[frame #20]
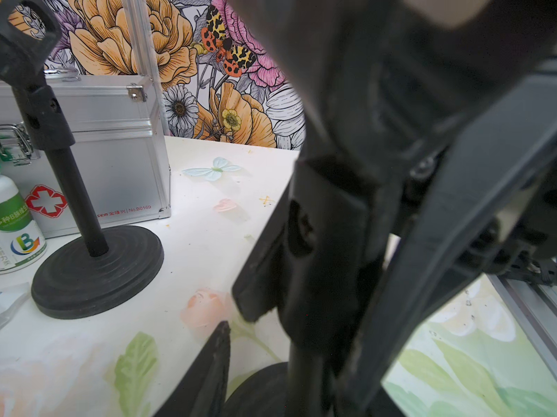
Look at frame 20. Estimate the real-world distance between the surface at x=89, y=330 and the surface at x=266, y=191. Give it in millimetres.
285 millimeters
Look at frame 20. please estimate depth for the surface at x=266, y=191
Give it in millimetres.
418 millimeters
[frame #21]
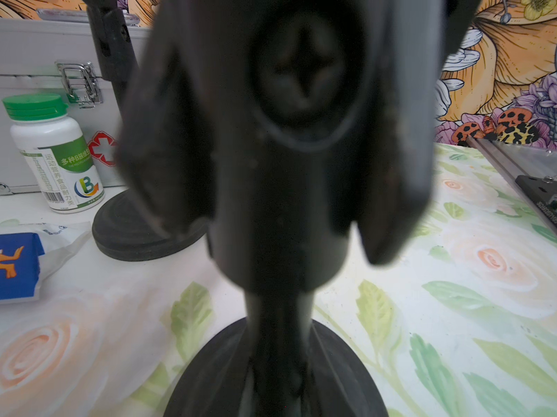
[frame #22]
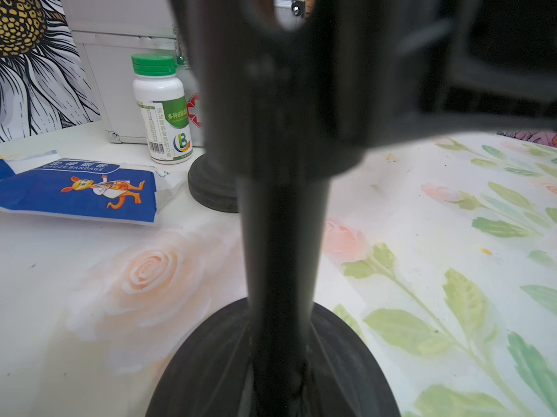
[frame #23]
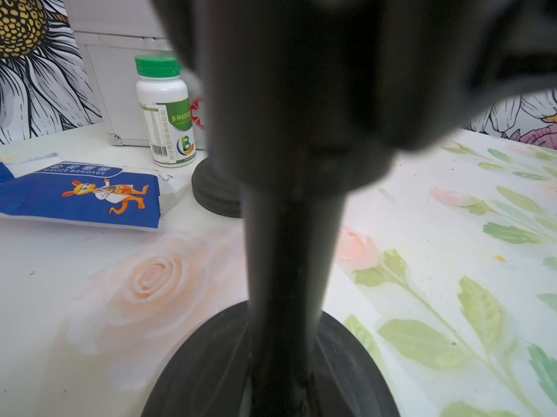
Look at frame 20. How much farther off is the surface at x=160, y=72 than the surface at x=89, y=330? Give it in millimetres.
478 millimeters
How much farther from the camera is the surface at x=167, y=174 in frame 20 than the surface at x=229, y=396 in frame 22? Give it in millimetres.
319 millimeters
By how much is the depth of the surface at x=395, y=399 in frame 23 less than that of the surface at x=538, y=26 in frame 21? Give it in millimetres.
290 millimeters
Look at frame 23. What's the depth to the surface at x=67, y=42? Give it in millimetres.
354 millimeters
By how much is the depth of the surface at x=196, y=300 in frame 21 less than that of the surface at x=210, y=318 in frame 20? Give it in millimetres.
32 millimeters
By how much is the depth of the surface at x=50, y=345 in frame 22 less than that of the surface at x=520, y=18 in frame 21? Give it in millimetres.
281 millimeters
